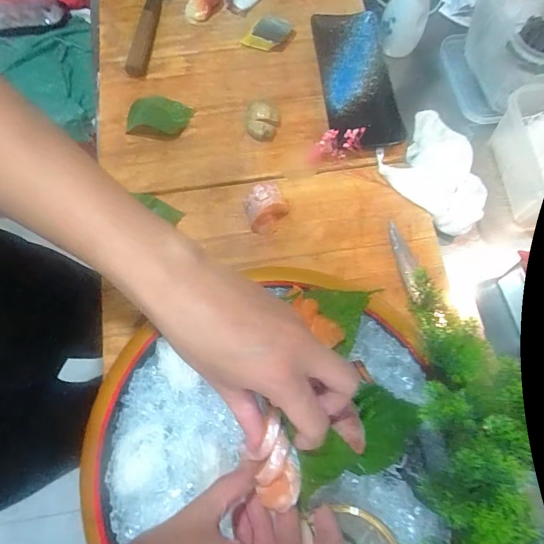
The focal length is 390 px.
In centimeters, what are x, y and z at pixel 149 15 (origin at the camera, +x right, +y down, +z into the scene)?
(-17.2, -36.0, 55.3)

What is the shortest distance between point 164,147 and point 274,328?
344mm

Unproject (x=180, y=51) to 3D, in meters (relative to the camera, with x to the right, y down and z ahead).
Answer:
(-0.125, -0.302, 0.540)

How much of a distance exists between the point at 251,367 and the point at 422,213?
12.73 inches

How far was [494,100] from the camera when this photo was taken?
52.5 cm

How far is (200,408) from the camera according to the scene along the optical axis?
0.335m

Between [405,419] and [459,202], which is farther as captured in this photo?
[459,202]

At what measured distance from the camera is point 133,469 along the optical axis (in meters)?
0.303

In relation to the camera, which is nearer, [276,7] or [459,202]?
[459,202]

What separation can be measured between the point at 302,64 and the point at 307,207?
0.213m

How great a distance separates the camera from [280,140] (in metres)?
0.490

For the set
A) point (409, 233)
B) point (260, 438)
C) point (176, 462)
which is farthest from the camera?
point (409, 233)

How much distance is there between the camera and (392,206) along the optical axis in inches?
18.24

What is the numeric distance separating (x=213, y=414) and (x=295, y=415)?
0.122 meters

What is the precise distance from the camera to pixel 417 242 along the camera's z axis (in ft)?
1.467

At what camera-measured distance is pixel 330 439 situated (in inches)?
10.81

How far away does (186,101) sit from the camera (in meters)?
0.515

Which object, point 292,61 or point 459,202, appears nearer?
point 459,202

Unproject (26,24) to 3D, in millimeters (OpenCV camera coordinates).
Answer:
(-673, -679, 1081)

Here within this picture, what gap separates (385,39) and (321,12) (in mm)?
101

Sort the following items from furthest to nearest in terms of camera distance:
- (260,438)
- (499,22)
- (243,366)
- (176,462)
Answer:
(499,22) > (176,462) > (260,438) > (243,366)

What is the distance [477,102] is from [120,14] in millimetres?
521

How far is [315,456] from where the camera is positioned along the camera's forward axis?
0.926 feet
